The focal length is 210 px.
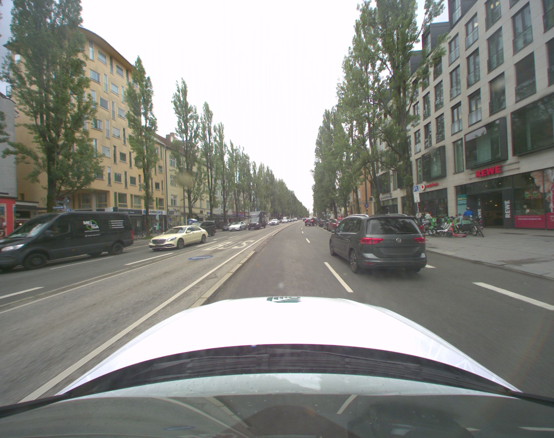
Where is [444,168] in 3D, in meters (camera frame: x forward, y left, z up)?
(21.26, -16.73, 4.97)

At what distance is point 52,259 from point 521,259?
60.1ft

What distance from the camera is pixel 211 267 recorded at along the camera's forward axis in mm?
6391

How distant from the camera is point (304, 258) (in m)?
8.01

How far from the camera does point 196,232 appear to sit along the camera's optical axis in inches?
616

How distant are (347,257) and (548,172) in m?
17.0

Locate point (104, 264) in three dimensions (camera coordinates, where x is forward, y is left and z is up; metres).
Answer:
(9.19, 7.81, -2.02)

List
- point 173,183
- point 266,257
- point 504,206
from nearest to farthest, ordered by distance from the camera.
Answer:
point 266,257 → point 504,206 → point 173,183

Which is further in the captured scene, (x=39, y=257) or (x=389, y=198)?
(x=389, y=198)

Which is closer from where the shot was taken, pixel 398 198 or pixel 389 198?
pixel 398 198

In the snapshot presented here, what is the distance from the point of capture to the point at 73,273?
7534 mm

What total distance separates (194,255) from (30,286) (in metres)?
4.82

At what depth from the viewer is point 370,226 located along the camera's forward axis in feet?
16.7

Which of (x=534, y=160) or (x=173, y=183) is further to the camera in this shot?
(x=173, y=183)

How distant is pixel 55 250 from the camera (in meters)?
9.73

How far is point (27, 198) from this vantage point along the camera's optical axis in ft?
86.0

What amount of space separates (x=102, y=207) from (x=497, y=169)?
41707 mm

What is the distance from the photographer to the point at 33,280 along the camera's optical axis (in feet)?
22.6

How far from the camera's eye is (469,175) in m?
18.7

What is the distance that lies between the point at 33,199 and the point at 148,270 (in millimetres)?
33521

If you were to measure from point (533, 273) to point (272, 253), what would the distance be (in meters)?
7.83

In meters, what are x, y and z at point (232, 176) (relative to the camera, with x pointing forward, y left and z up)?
(48.00, 11.30, 9.32)

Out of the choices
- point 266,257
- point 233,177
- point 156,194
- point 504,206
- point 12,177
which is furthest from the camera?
point 233,177
